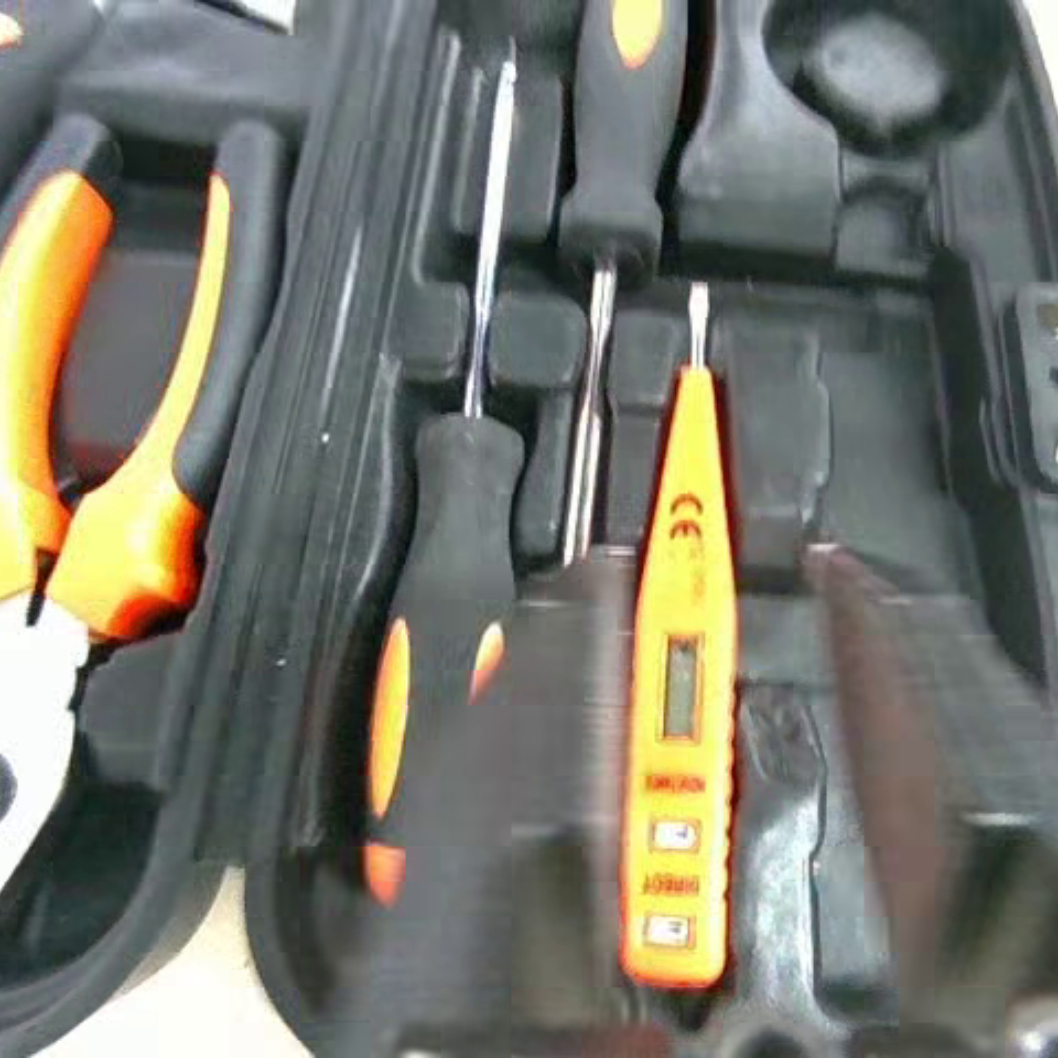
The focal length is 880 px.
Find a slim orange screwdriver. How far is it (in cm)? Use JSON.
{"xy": [684, 633], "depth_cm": 14.6}
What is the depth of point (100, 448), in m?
0.152
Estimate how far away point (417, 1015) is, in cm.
6.1
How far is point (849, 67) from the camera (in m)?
0.198
